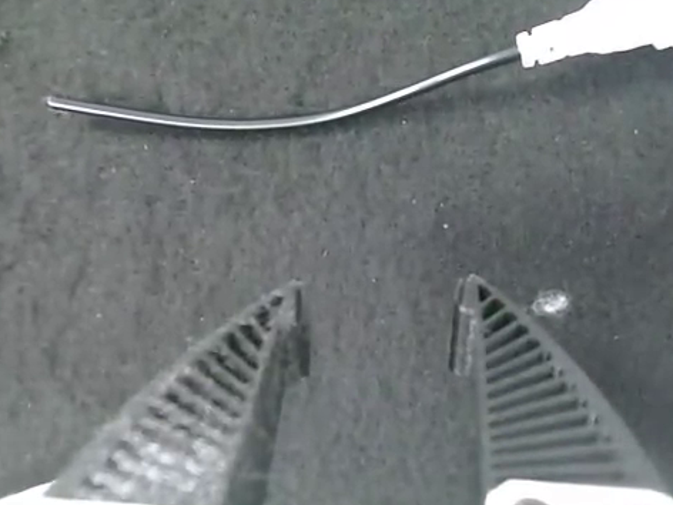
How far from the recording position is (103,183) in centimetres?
18.5

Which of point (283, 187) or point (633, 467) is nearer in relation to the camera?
point (633, 467)

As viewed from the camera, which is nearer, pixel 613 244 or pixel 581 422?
pixel 581 422

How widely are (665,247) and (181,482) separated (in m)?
0.121

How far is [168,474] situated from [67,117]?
5.26 inches

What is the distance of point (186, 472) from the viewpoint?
3.53 inches

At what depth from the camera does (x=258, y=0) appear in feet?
0.593

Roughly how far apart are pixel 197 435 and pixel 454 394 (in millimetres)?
79

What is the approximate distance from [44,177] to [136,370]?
6.2 centimetres

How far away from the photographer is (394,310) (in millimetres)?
163

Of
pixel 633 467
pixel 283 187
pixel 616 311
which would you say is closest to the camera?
pixel 633 467

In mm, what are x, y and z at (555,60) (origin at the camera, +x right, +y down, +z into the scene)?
(56, -49, 161)

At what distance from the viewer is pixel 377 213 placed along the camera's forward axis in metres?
0.166

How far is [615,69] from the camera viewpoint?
0.158m

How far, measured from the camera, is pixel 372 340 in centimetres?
16.3

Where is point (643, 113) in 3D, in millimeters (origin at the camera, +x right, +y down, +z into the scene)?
(75, -34, 155)

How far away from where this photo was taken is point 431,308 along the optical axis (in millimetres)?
161

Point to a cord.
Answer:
(270, 123)
